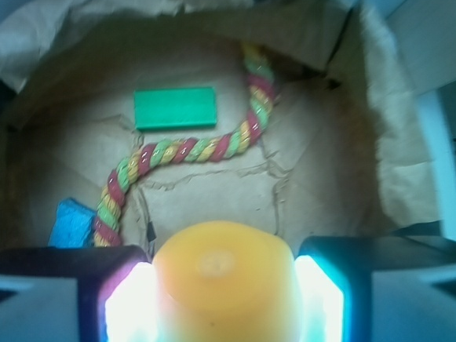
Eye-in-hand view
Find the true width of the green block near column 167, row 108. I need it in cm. 3.0
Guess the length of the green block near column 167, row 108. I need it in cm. 6.1
